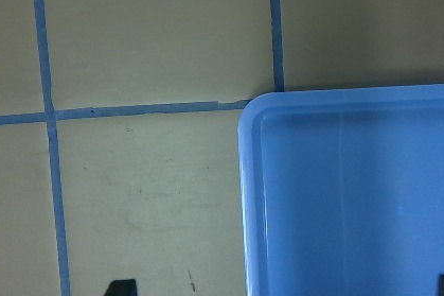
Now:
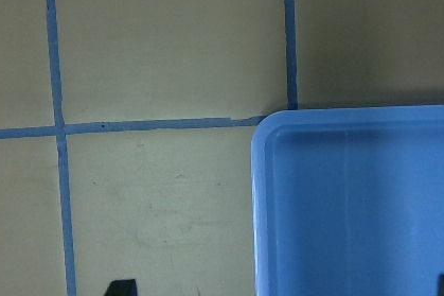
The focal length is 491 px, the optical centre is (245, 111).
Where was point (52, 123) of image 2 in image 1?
[42, 109]
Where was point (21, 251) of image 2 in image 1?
[14, 237]
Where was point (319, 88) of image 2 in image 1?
[305, 71]
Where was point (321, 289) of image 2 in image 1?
[310, 269]
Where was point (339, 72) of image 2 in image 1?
[325, 55]
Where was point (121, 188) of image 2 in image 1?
[111, 172]
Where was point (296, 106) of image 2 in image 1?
[282, 89]
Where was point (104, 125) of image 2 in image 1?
[93, 111]
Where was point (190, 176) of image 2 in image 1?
[179, 160]
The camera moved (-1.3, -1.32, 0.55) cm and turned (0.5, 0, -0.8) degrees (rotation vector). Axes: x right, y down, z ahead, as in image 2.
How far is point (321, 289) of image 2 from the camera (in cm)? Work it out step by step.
In image 1: (310, 269)
Lens distortion: small
With the camera's turn undone = (310, 269) rotated by (-0.5, 0, 0.8) degrees = (308, 275)
Parallax in y = 275 − 289 = -14 px
Pixels from centre = 275 − 111 = 164 px
Depth = (focal length × move down − pixels from centre × move ahead) / parallax = (491 × (-1.32) − 164 × 0.55) / (-14) = (-648.12 − 90.2) / (-14) = -738.32 / (-14) = 52.7 cm
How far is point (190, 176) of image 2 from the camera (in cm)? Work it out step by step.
In image 1: (179, 160)
Lens distortion: small
With the camera's turn undone = (179, 160) rotated by (-0.5, 0, 0.8) degrees = (178, 163)
Parallax in y = 163 − 176 = -13 px
Pixels from centre = 163 − 111 = 52 px
Depth = (focal length × move down − pixels from centre × move ahead) / parallax = (491 × (-1.32) − 52 × 0.55) / (-13) = (-648.12 − 28.6) / (-13) = -676.72 / (-13) = 52.1 cm
